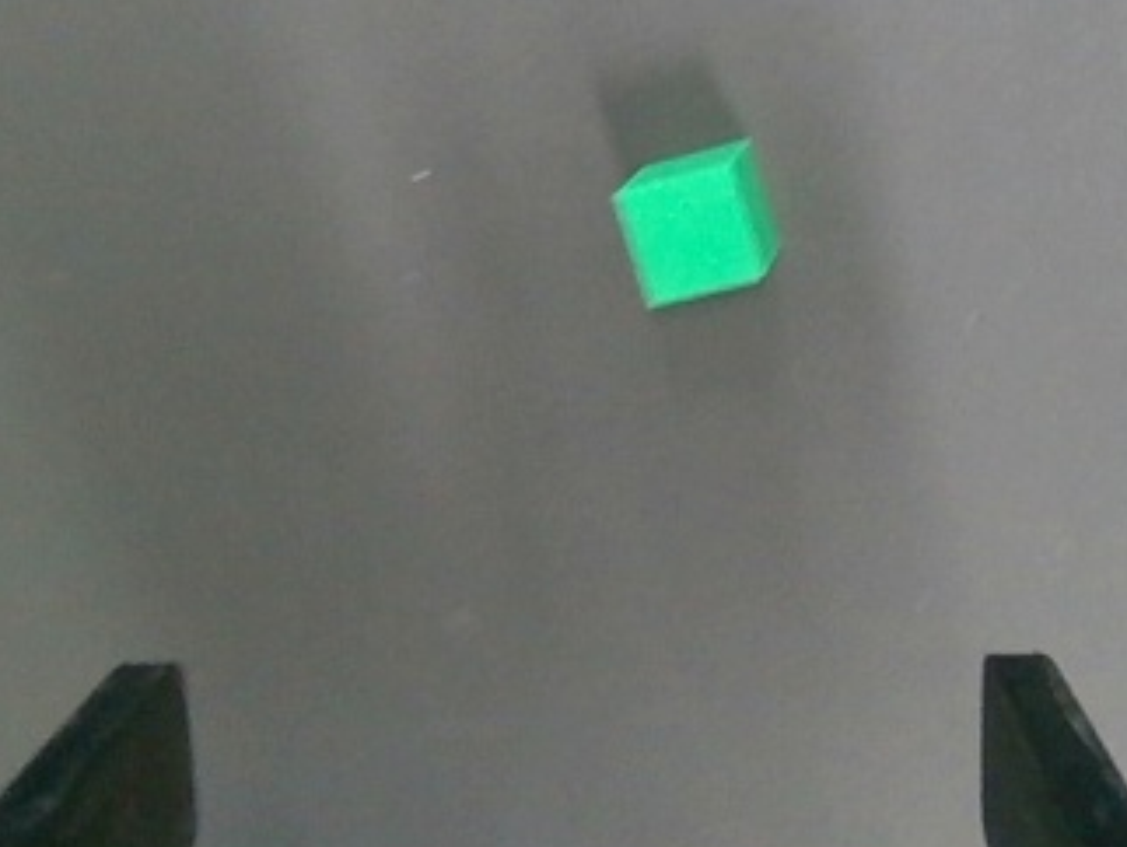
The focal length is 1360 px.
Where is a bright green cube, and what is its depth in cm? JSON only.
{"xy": [691, 211], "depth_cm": 39.4}
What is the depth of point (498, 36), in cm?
42.1
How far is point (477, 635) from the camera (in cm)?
47.6
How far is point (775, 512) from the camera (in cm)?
44.3
